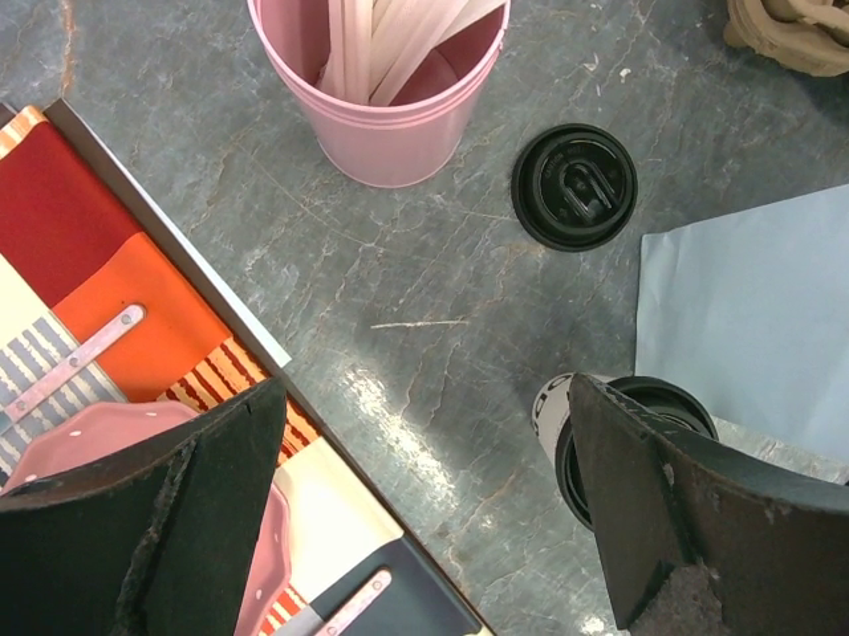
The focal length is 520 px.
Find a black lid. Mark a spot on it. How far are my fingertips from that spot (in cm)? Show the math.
Where the fingertips would meet: pixel (426, 384), depth: about 14.9 cm
Black lid: pixel (573, 172), depth: about 35.4 cm
Ahead = object depth - fingertip depth = 35.4 - 14.9 = 20.5 cm
Right of the fingertips: about 9.8 cm
Down from the fingertips: about -11.9 cm
Total distance = sqrt(ahead^2 + right^2 + down^2) = sqrt(20.5^2 + 9.8^2 + (-11.9)^2) = 25.6 cm
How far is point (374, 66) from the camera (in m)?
0.283
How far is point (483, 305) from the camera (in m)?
0.374
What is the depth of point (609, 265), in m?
0.378
